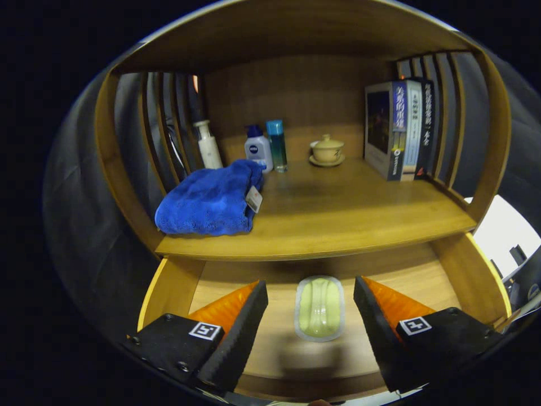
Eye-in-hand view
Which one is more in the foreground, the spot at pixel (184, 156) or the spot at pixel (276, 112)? I'd say the spot at pixel (184, 156).
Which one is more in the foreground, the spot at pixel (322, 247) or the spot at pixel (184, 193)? I'd say the spot at pixel (322, 247).
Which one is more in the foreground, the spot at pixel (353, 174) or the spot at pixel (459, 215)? I'd say the spot at pixel (459, 215).
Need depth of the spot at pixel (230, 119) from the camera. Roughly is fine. Roughly 18 inches.
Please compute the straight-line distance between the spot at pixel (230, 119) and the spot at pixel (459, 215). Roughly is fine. 23 inches
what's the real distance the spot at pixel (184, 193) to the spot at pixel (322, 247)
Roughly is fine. About 10 inches apart.
